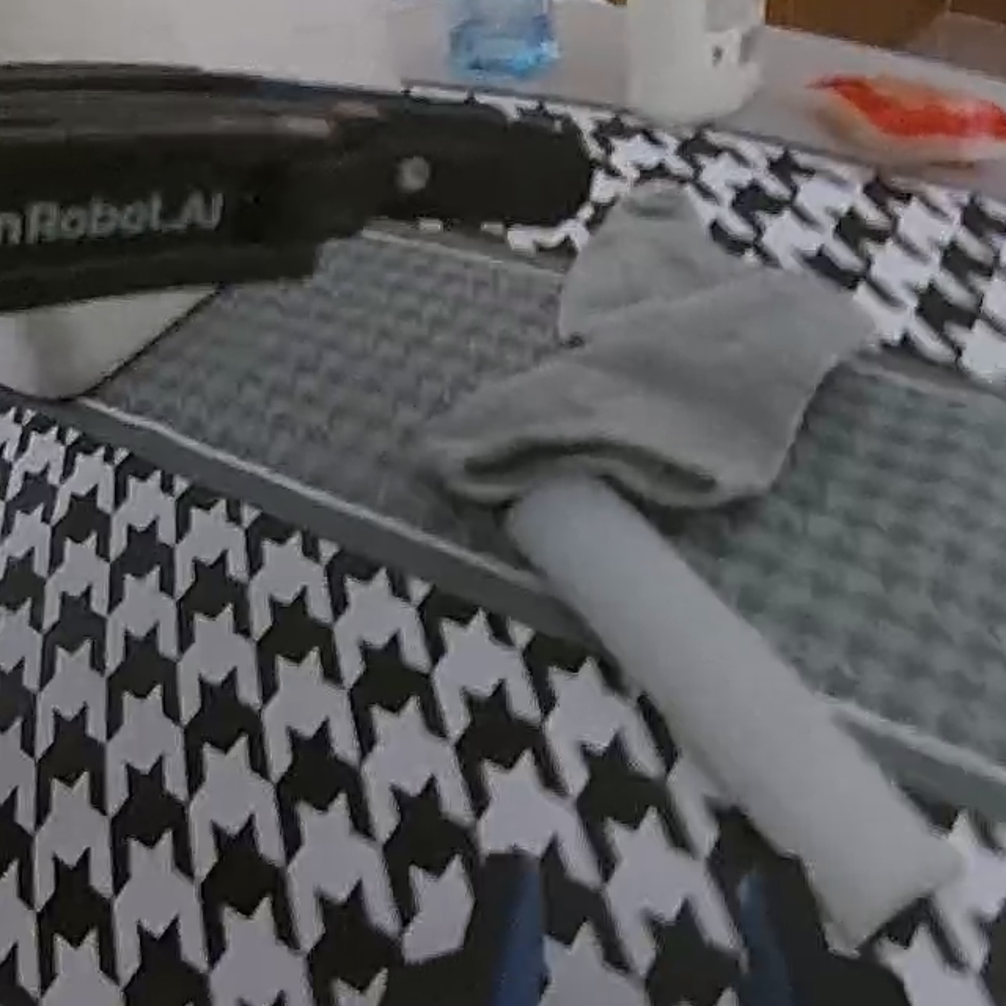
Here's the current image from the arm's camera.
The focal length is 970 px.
depth to the pale foam tube near 720,698	17 cm
